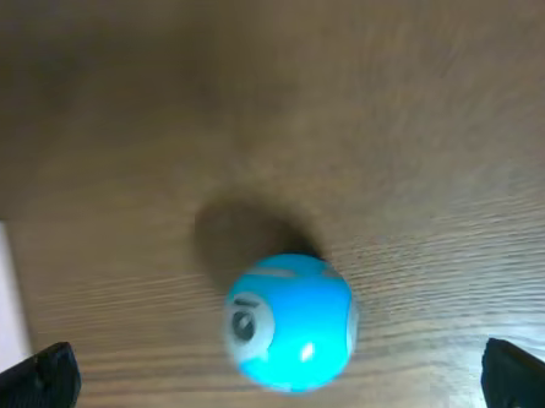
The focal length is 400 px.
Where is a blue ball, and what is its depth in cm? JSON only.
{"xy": [290, 317], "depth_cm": 15.2}
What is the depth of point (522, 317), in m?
0.195
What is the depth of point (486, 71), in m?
0.182
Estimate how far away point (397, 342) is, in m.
0.206
